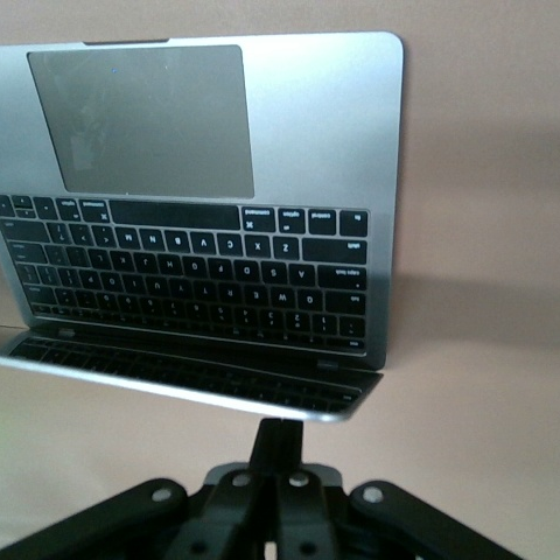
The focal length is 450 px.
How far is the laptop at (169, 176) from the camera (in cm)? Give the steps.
Actual span ≈ 20.5 cm
Edge pixels: (169, 40), (169, 394)
Span in pixels = 394 - 40 = 354 px
Distance from the camera = focal length * actual span / span in pixels = 450 * 20.5 / 354 = 26.1 cm
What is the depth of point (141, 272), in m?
0.321
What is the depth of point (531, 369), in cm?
29.8
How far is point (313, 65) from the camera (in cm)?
23.3
